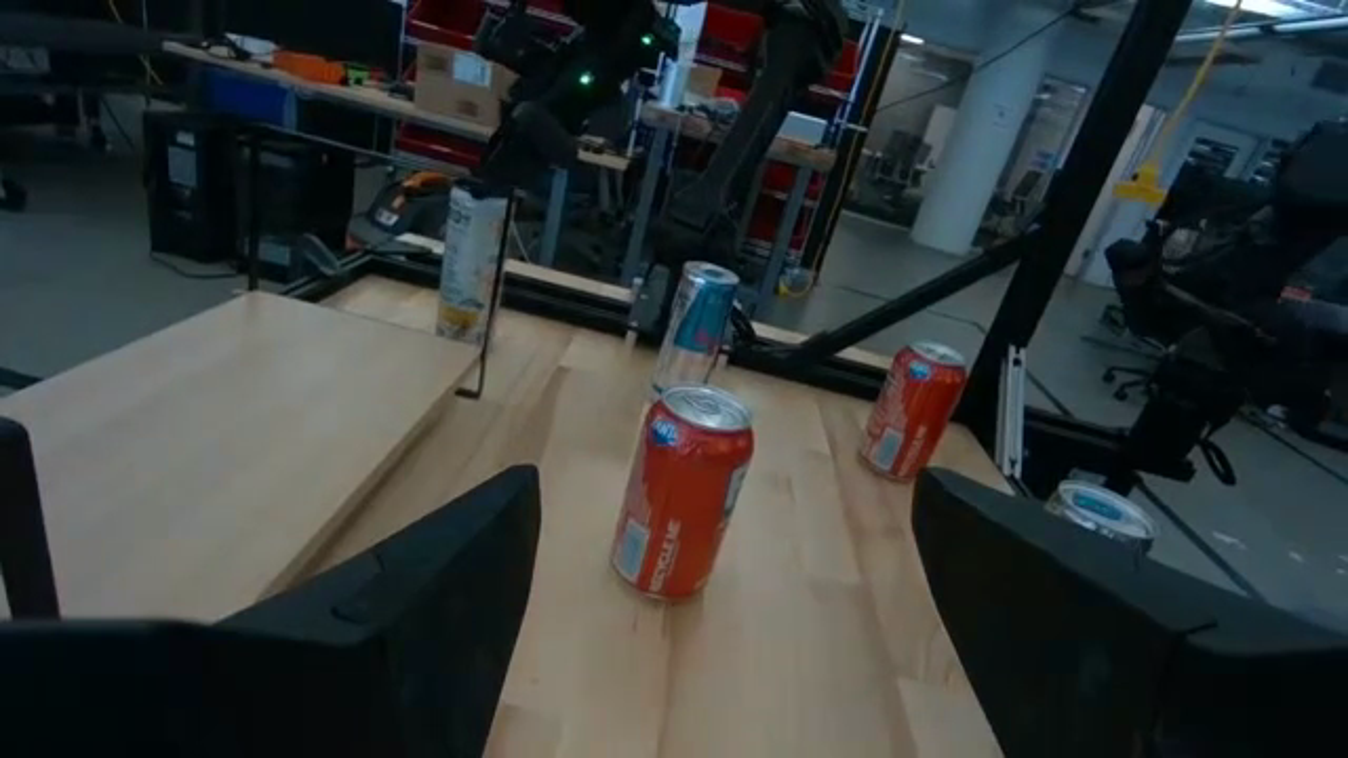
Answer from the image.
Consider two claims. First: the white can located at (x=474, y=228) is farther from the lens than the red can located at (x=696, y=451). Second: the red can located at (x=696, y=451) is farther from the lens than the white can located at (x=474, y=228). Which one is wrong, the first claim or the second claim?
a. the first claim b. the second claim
b
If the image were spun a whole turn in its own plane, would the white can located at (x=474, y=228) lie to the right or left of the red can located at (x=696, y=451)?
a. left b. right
a
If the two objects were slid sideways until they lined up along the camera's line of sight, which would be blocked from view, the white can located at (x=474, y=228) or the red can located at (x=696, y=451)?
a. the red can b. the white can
b
